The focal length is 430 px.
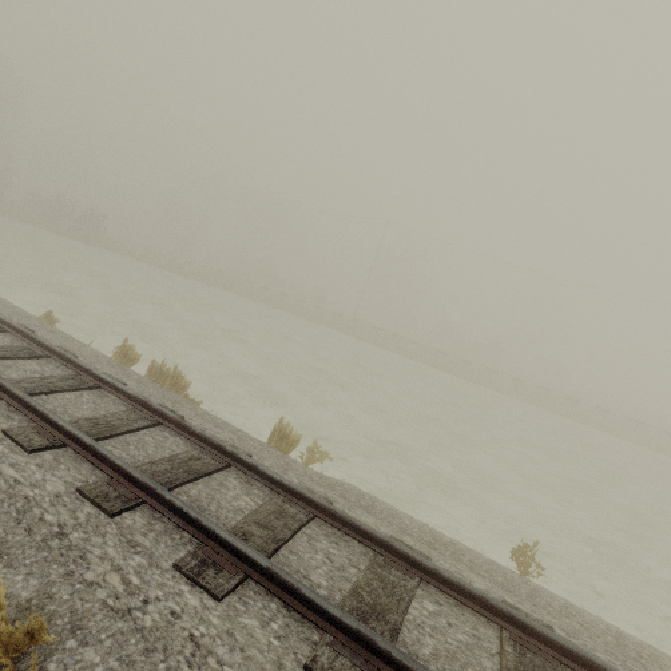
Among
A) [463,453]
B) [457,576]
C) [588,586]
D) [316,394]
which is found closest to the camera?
[457,576]

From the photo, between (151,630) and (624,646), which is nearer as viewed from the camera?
(151,630)

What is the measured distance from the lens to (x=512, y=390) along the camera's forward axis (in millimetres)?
31690

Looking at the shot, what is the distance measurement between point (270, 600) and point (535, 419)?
26.9 metres

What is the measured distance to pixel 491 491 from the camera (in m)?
12.4

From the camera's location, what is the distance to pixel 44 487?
4.13m

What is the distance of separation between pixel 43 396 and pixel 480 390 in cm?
2905

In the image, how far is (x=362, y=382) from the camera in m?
20.8

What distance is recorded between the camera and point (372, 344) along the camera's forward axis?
1361 inches

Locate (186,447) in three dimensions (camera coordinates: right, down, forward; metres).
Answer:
(-2.16, 1.62, 5.96)

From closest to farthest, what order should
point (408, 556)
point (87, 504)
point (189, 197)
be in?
point (87, 504) < point (408, 556) < point (189, 197)

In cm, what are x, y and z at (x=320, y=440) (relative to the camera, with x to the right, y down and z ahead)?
(-45, 293, 1168)

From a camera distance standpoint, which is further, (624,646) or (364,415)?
(364,415)

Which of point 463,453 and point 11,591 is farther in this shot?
point 463,453

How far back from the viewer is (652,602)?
9.15 m

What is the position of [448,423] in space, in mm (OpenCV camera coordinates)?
(4779, 3807, 18535)

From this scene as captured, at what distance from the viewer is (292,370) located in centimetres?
1867

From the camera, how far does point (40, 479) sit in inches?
166

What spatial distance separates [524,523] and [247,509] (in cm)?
874

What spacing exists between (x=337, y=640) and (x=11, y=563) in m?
2.80

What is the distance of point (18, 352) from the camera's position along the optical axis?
7.02 metres

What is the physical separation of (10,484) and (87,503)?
801mm
